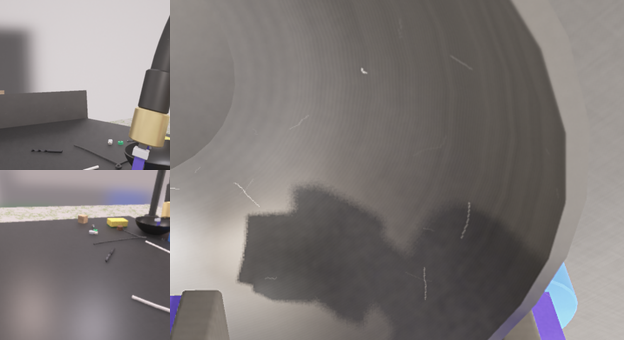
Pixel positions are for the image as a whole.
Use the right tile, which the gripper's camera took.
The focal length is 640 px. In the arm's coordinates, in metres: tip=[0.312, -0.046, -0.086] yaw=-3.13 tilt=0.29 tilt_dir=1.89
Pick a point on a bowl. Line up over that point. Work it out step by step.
Bowl: pixel (276, 155)
Where the gripper would land: (351, 295)
Gap right in the image ≈ -0.016 m
Gap up in the image ≈ 0.026 m
Image right, in the arm's axes = (cos(yaw), sin(yaw)) = (cos(-3.13), sin(-3.13)) = (-1.000, -0.012)
Image up, in the arm's axes = (-sin(yaw), cos(yaw)) = (0.012, -1.000)
Move = gap right * image right + gap up * image up = -0.016 * (-1.000, -0.012) + 0.026 * (0.012, -1.000) = (0.016, -0.026) m
Target = tip + move = (0.312, -0.046) + (0.016, -0.026) = (0.328, -0.072) m
Distance to move = sqrt(0.016^2 + (-0.026)^2) = 0.031 m
Lined up to begin with (within 0.02 m)? 0.031 >= 0.02, so no
